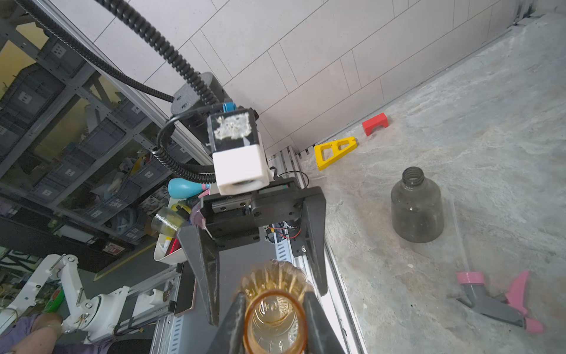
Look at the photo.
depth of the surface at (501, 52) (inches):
20
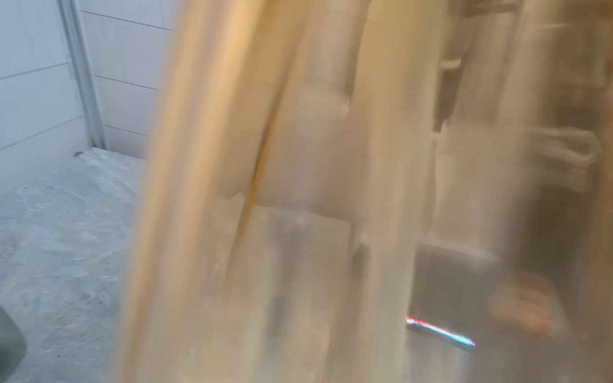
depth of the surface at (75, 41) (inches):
31
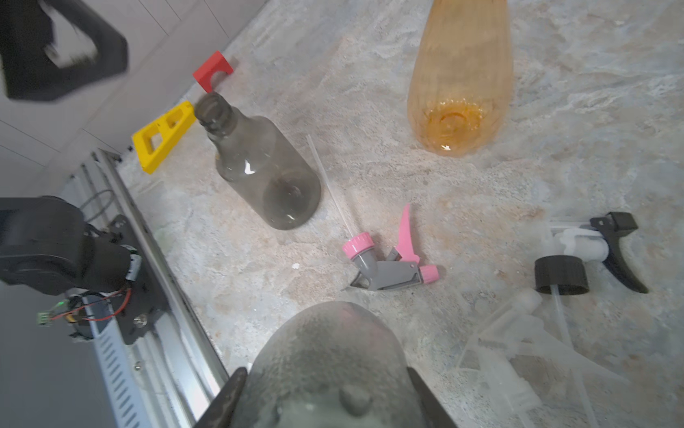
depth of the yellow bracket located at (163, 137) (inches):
18
